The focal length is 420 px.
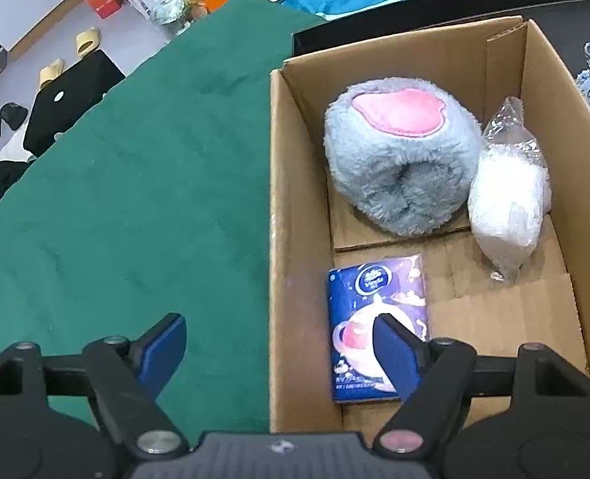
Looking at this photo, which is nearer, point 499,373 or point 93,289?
point 499,373

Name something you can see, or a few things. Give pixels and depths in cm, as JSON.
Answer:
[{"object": "cardboard box", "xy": [504, 314], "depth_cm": 20.2}, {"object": "tabletop", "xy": [109, 196], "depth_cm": 38.1}]

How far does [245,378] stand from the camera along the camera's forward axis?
0.26 m

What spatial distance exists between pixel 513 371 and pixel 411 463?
4.7 centimetres

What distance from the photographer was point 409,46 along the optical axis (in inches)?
7.98

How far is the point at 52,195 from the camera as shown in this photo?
417mm

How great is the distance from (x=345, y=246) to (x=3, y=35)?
2.61m

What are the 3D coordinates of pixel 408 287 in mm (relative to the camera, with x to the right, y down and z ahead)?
(58, 24, 204)

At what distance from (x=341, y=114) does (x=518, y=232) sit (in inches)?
4.40

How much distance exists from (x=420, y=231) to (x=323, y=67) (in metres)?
0.11

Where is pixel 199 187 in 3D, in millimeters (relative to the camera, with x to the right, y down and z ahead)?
(-81, -44, 343)

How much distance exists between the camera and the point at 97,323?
32.1cm

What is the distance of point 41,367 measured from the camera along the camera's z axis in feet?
0.25

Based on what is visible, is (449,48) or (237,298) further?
(237,298)

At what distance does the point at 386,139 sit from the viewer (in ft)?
0.64

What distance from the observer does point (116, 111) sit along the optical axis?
1.425ft

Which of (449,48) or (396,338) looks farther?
(449,48)

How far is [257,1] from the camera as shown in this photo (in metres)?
0.44
